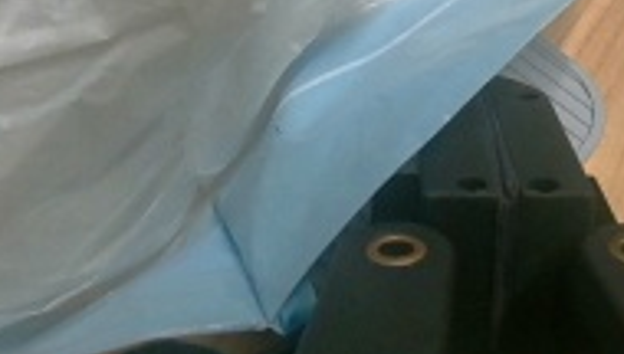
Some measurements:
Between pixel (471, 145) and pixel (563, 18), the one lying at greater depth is pixel (563, 18).
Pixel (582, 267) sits 67 mm from the camera.
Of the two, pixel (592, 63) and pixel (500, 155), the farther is pixel (592, 63).
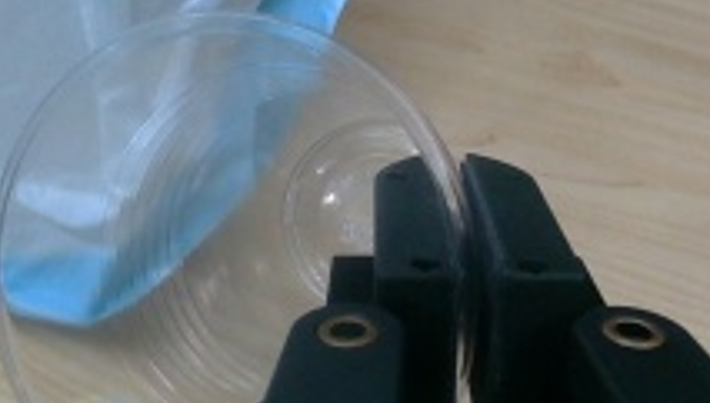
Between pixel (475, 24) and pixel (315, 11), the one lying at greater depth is pixel (475, 24).
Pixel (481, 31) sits 365 mm from the camera.
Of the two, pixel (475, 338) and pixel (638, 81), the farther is pixel (638, 81).
